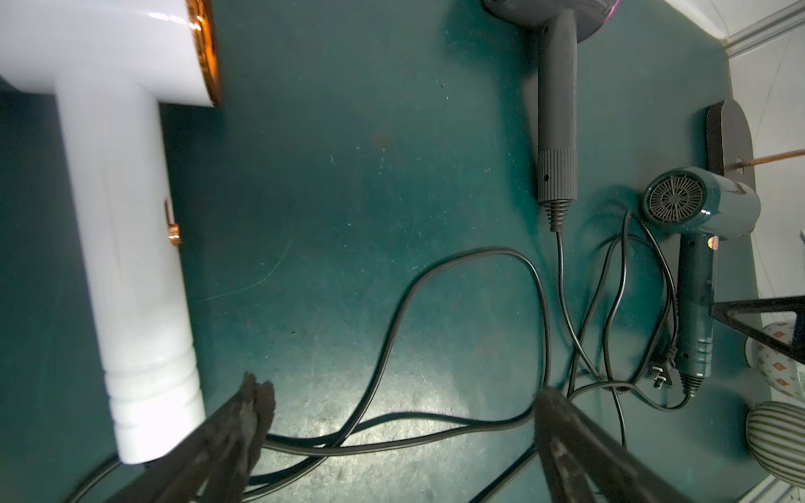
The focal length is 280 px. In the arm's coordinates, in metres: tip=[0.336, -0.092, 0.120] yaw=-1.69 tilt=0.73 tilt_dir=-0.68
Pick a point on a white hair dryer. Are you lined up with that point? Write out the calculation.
White hair dryer: pixel (126, 261)
Where the gripper would land if lowered straight down: (331, 342)
Gap right in the image: about -0.098 m
Gap up in the image: about 0.047 m
Image right, in the arm's axes = (cos(yaw), sin(yaw)) = (cos(-1.69), sin(-1.69)) = (-0.119, -0.993)
Image up, in the arm's axes = (-sin(yaw), cos(yaw)) = (0.993, -0.119)
Move = gap right * image right + gap up * image up = -0.098 * (-0.119, -0.993) + 0.047 * (0.993, -0.119) = (0.058, 0.092) m
Goal = tip + move = (0.336, -0.092) + (0.058, 0.092) = (0.394, 0.000) m
Distance to move = sqrt(0.058^2 + 0.092^2) = 0.109 m
Lined up (within 0.02 m)? 0.109 >= 0.02, so no
